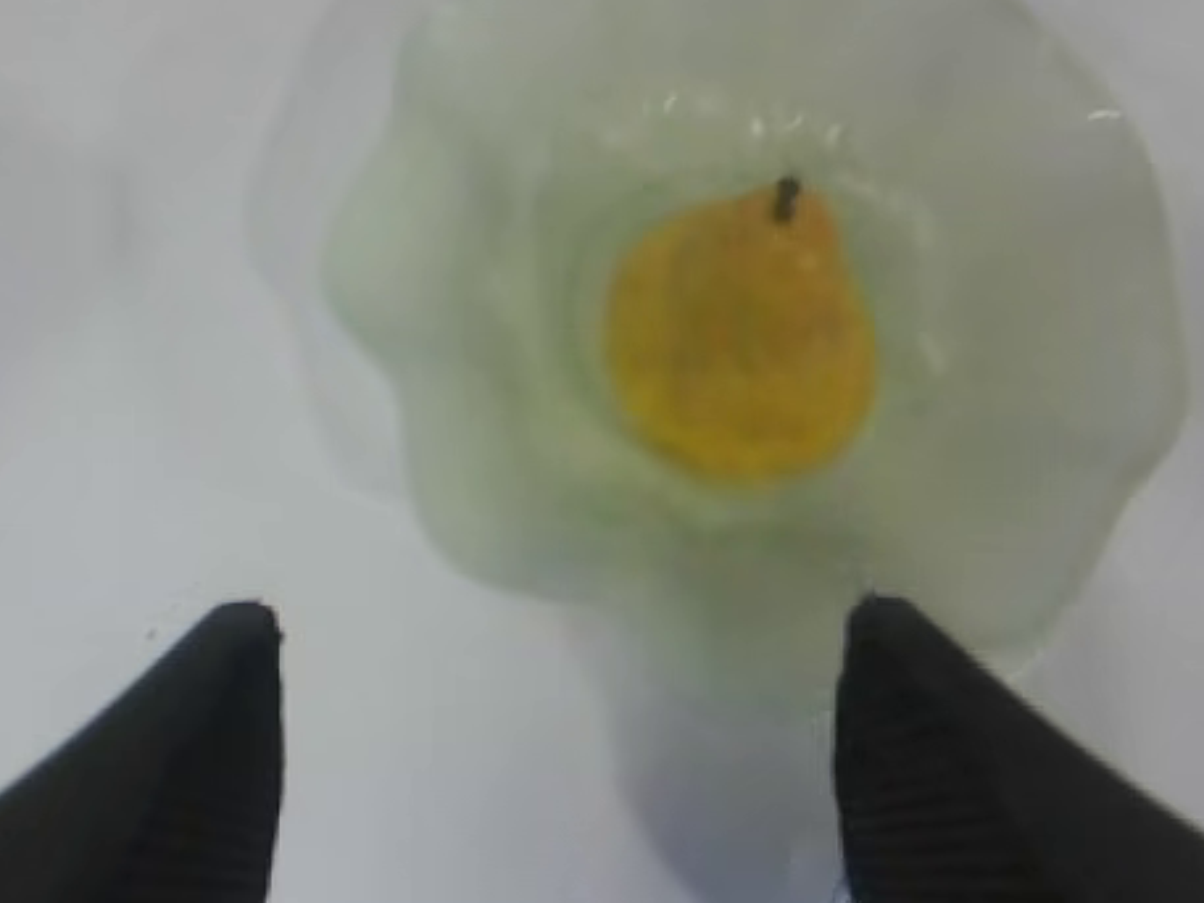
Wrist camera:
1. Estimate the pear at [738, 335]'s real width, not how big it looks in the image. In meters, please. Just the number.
0.064
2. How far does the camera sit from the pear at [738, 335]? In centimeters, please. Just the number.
29.6
